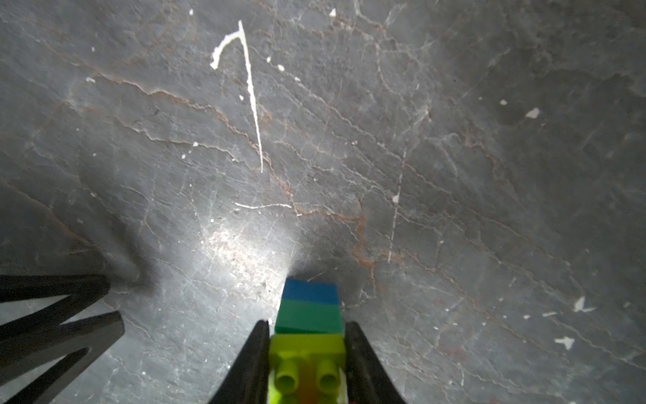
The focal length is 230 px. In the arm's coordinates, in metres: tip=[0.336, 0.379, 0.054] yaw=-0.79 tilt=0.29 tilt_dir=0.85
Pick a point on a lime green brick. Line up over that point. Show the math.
Lime green brick: at (307, 344)
Where the gripper would land: (313, 331)
Error right in the picture ≈ -0.002 m
Error up in the picture ≈ 0.004 m
Picture right, in the arm's axes = (cos(yaw), sin(yaw)) = (cos(-0.79), sin(-0.79)) = (0.704, -0.710)
Picture up, in the arm's axes = (-sin(yaw), cos(yaw)) = (0.710, 0.704)
Move = error right × picture right + error up × picture up = -0.002 × (0.704, -0.710) + 0.004 × (0.710, 0.704) = (0.001, 0.004) m
Goal = tip + move = (0.336, 0.379) + (0.001, 0.004) = (0.337, 0.383) m
Distance to move = √(0.001² + 0.004²) = 0.004 m
Already lined up (within 0.02 m)? 0.004 < 0.02, so yes
